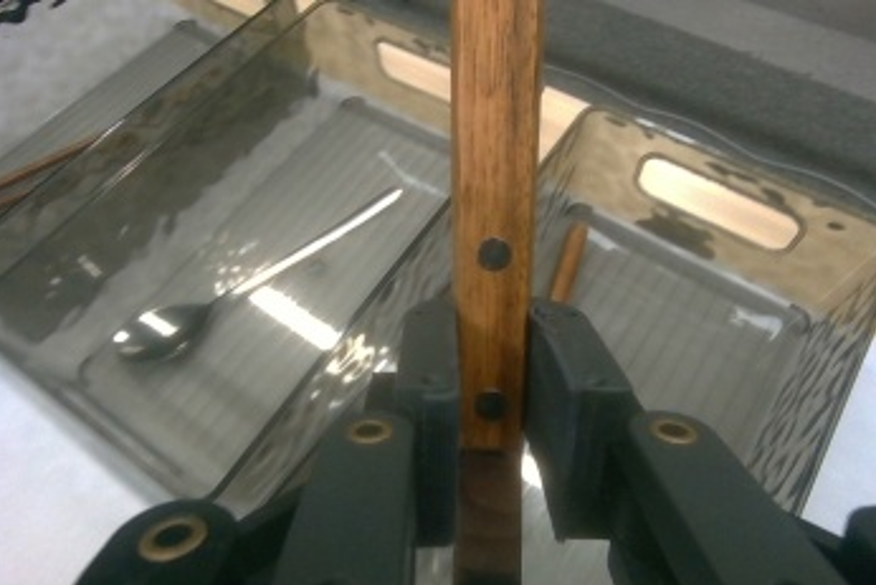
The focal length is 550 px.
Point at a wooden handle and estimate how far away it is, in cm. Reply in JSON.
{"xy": [497, 26], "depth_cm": 7.4}
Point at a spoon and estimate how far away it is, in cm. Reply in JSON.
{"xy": [158, 335], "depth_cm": 29.8}
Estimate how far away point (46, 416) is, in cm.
29.6
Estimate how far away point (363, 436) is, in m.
0.069
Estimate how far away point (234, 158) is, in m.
0.356
